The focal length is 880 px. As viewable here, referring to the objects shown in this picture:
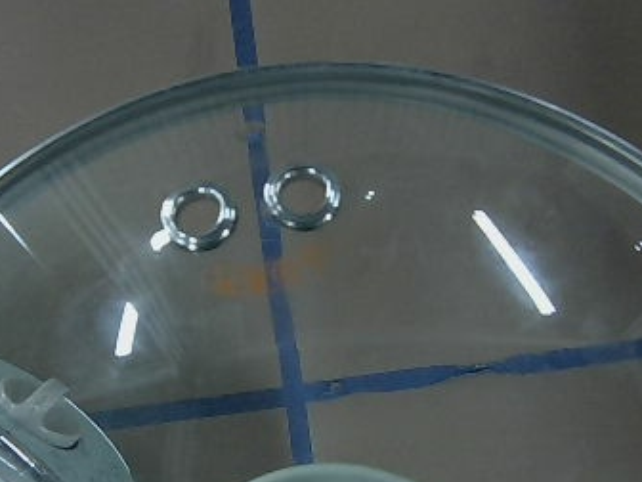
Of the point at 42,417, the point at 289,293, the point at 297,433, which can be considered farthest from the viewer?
the point at 297,433

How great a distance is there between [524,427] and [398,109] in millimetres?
269

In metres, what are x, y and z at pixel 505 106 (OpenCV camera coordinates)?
(0.040, -0.029, 0.196)

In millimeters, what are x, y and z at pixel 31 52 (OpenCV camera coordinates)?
(-140, -91, 429)

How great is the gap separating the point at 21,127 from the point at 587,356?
0.295 metres

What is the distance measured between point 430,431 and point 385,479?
27.3 centimetres

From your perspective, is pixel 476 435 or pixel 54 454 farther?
pixel 476 435

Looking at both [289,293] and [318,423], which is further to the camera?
[318,423]

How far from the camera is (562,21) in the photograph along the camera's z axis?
43.6 cm

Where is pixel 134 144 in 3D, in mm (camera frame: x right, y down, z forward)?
(-43, -22, 202)

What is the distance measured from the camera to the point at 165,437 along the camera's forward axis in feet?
1.388

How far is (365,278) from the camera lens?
386mm

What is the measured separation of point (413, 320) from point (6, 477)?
204 millimetres

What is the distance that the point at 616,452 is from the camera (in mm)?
429

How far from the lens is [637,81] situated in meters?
0.436

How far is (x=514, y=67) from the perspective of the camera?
1.425ft

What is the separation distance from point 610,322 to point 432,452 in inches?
4.08

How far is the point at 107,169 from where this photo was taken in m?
0.206

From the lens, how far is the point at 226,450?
42.4cm

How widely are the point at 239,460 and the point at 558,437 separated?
0.155 metres

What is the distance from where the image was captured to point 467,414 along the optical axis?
0.428 m

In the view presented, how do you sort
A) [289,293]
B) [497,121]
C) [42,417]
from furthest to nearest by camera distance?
[289,293], [42,417], [497,121]
